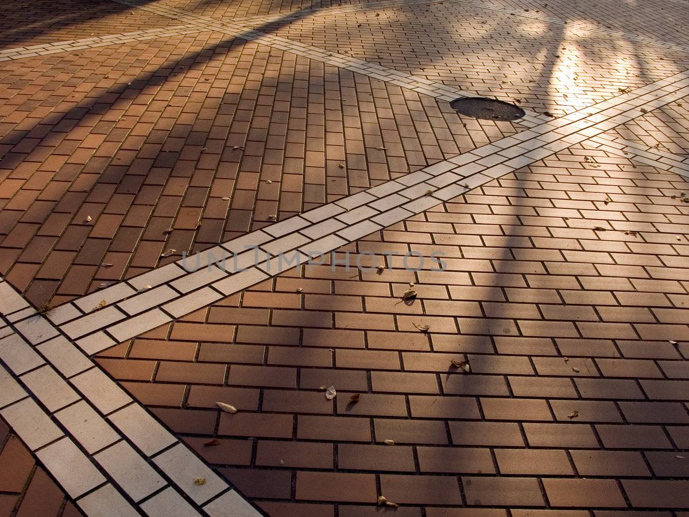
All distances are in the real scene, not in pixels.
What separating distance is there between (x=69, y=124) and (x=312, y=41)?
4371 mm

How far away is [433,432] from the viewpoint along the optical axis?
9.84 ft

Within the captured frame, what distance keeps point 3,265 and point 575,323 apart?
363cm

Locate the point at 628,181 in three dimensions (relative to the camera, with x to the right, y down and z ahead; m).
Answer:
(2.55, -0.70, 5.65)

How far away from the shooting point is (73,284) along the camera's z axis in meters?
3.75

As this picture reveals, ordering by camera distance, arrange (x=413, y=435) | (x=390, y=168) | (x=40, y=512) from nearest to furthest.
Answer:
(x=40, y=512)
(x=413, y=435)
(x=390, y=168)

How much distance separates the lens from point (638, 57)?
31.0 feet

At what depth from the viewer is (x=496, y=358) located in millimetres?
3484

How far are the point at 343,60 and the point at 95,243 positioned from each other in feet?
17.0

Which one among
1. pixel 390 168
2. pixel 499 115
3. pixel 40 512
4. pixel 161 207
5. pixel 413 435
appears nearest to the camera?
pixel 40 512

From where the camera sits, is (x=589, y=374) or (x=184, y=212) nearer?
(x=589, y=374)

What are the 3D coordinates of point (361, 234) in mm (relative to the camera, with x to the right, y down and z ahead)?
(121, -179, 4493)

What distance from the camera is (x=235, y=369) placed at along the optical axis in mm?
3243

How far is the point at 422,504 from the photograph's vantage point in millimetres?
2650

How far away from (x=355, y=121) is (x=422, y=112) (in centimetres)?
84

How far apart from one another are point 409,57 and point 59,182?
5470 millimetres

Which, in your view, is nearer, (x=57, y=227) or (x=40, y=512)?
(x=40, y=512)

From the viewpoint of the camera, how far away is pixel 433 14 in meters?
11.2

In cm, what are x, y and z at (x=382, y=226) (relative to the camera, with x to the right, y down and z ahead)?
(28, -24, 461)

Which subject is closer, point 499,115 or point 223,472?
point 223,472

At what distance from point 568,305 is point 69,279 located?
3171 mm

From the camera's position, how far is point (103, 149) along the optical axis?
5.41 meters

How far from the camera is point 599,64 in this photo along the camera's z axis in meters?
8.97
